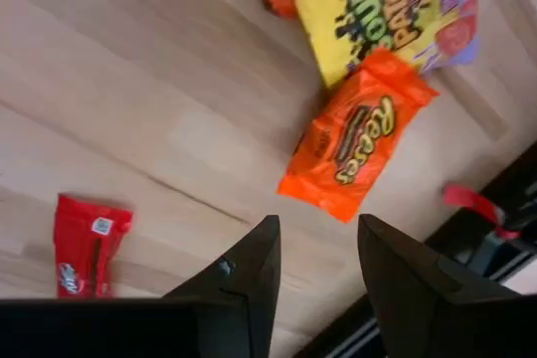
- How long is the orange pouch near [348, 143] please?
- 8.2 cm
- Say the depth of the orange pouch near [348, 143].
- 16.2 cm
